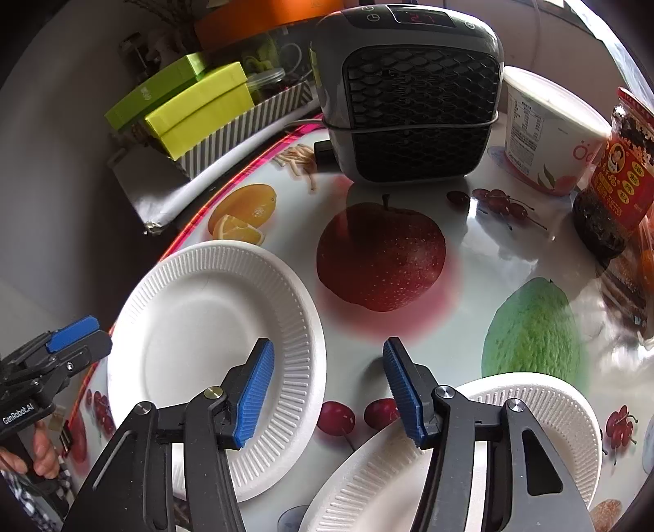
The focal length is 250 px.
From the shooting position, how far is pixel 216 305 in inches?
6.33

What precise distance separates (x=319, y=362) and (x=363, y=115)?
133 millimetres

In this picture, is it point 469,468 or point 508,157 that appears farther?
point 508,157

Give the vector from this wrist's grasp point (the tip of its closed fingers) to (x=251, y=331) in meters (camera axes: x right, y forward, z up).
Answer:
(-0.046, 0.017, 0.004)

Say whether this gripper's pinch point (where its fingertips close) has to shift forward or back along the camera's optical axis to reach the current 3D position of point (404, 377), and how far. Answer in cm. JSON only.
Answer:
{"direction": "back", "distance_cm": 4.2}

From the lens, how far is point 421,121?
0.383 feet

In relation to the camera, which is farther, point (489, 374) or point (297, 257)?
point (297, 257)

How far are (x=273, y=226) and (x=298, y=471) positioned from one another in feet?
0.537

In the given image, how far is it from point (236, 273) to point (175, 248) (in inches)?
3.82

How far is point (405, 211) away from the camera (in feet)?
0.546

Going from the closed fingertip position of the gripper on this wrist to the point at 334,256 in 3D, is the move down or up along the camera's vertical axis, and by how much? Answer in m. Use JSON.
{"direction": "up", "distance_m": 0.051}

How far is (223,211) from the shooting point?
0.206 metres

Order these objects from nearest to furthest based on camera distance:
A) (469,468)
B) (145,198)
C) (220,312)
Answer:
(469,468)
(220,312)
(145,198)

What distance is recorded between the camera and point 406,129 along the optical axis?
12.3 centimetres

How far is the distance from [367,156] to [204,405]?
0.511 feet

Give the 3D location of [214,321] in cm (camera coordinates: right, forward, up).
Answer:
(-7.4, 15.5, -2.8)

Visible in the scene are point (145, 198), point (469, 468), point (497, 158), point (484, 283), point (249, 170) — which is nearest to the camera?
point (469, 468)

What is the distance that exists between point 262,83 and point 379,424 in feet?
1.357

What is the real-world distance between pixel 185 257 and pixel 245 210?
0.064 m

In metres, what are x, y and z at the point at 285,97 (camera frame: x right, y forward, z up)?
(-0.057, 0.286, 0.255)

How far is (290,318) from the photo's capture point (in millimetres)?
138

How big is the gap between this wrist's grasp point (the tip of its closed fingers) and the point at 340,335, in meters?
0.010

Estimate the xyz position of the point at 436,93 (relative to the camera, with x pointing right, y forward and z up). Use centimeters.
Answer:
(6.0, 9.9, 10.0)

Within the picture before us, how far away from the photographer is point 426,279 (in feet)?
0.457

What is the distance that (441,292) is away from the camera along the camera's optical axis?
133 millimetres

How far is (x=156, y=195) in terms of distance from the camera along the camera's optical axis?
281 mm

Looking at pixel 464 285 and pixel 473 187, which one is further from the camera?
pixel 473 187
